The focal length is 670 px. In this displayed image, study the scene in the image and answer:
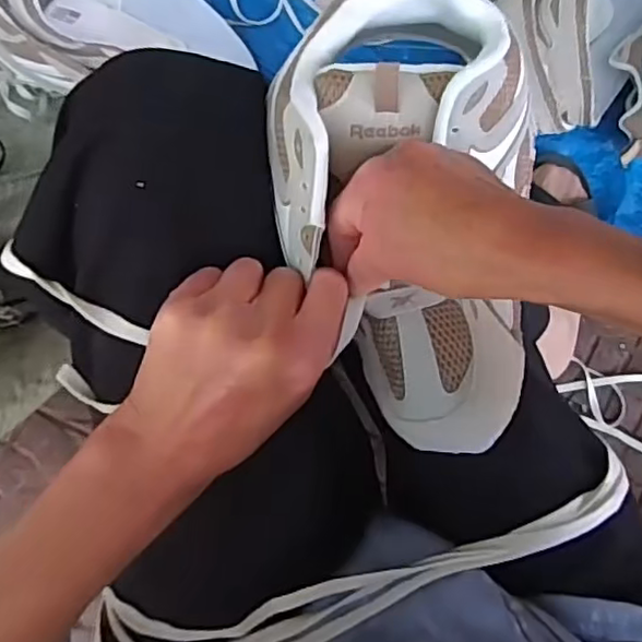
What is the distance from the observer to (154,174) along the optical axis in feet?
1.030

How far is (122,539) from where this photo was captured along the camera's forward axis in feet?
1.000

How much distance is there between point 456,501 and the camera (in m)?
0.374

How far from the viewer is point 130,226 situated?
31.4 cm

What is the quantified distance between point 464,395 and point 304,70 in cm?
17.7

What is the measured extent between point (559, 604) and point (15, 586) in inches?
9.83

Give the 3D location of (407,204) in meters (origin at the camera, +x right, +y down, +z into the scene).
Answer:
(0.036, -0.048, 0.266)

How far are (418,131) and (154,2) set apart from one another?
0.487m

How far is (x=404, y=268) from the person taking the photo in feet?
0.894

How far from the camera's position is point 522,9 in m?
0.544

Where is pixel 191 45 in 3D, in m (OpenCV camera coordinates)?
(-0.134, -0.292, 0.694)

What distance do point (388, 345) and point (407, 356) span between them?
12 mm

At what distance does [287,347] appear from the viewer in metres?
0.283

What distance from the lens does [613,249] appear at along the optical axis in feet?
0.792

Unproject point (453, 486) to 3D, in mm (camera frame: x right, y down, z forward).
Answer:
(74, 86, 373)

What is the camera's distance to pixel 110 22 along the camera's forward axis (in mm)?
685

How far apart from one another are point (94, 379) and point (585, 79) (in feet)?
1.574

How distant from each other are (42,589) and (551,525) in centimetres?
23.3
